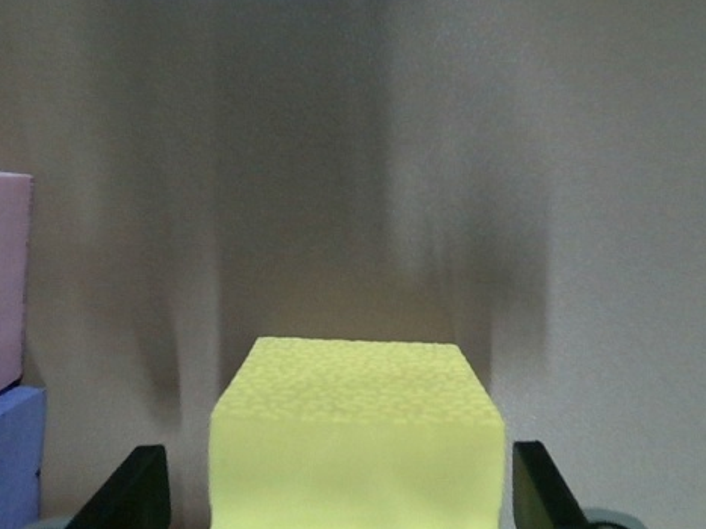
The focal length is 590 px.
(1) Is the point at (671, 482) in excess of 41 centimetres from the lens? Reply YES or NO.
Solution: NO
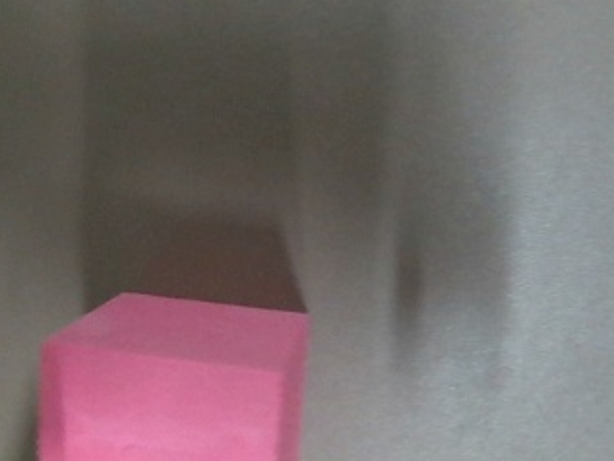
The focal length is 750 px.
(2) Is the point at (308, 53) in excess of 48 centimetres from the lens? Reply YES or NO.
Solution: NO
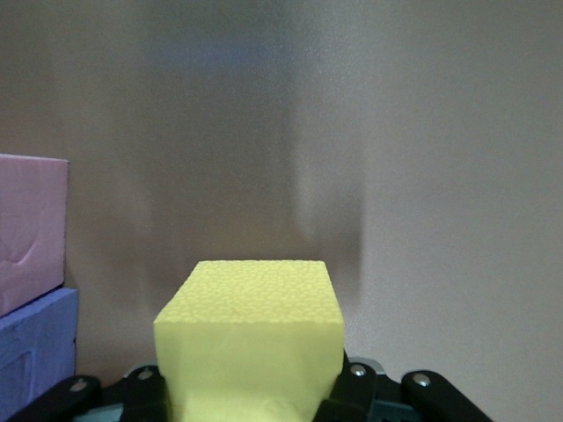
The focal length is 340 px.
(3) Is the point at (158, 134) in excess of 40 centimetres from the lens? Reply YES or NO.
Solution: NO
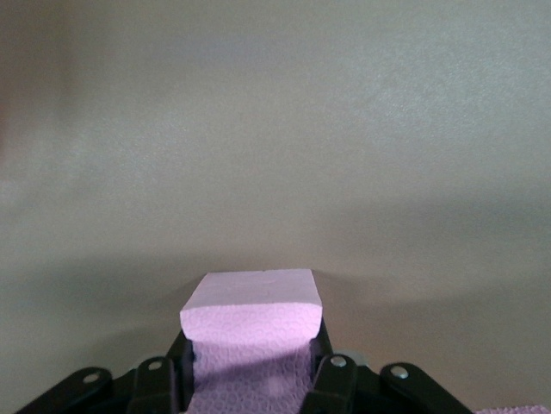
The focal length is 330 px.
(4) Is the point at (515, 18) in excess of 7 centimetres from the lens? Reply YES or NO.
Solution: YES
